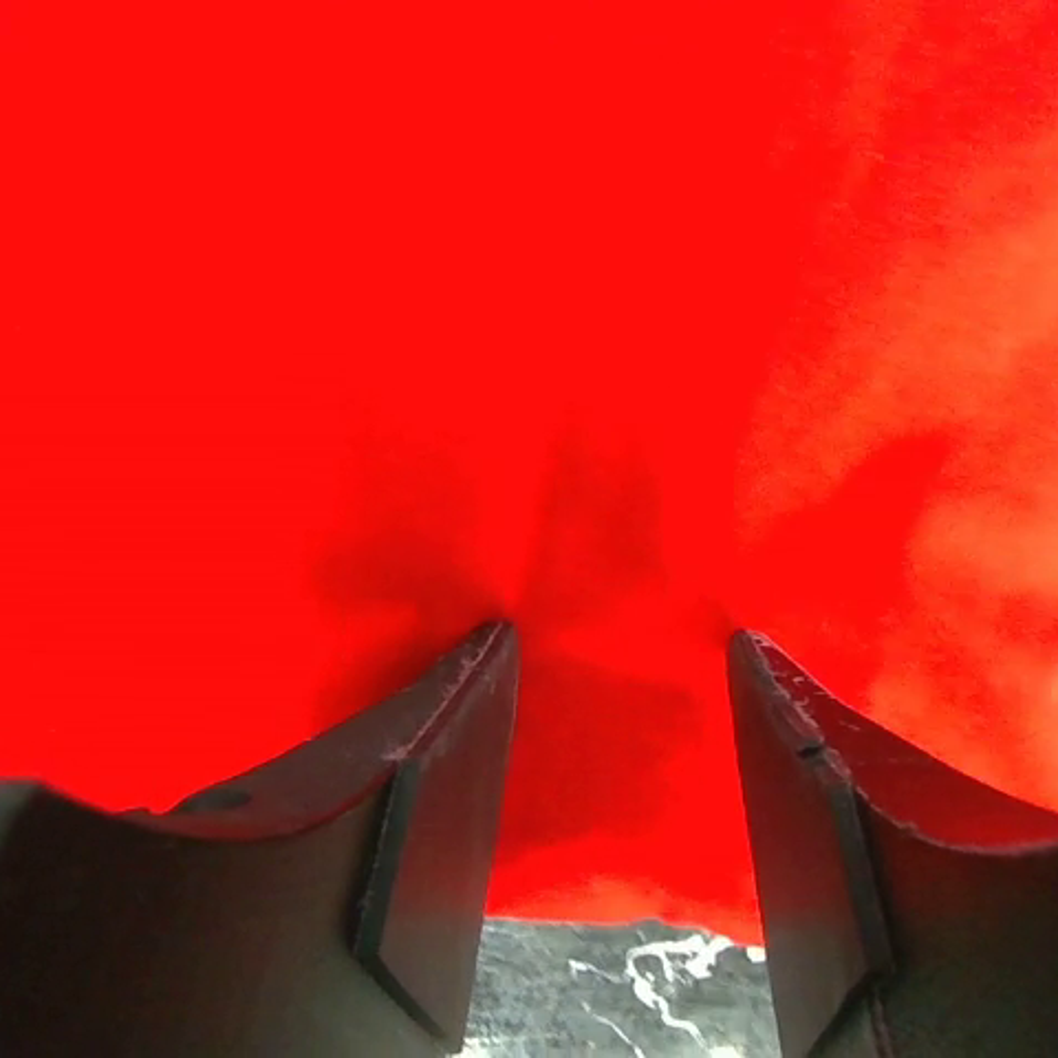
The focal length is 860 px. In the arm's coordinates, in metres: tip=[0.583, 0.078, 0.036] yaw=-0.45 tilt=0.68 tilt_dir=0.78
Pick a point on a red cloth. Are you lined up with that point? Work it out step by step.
Red cloth: at (884, 336)
Going straight down, the gripper lands at: (613, 638)
Offset right in the picture ≈ 0.046 m
Offset up in the picture ≈ 0.053 m
Picture right, in the arm's axes = (cos(yaw), sin(yaw)) = (cos(-0.45), sin(-0.45)) = (0.900, -0.435)
Picture up, in the arm's axes = (-sin(yaw), cos(yaw)) = (0.435, 0.900)
Move = offset right × picture right + offset up × picture up = 0.046 × (0.900, -0.435) + 0.053 × (0.435, 0.900) = (0.064, 0.028) m
Goal = tip + move = (0.583, 0.078) + (0.064, 0.028) = (0.647, 0.106) m
Length of the move = √(0.064² + 0.028²) = 0.070 m
Lined up (within 0.02 m)? 0.070 ≥ 0.02, so no
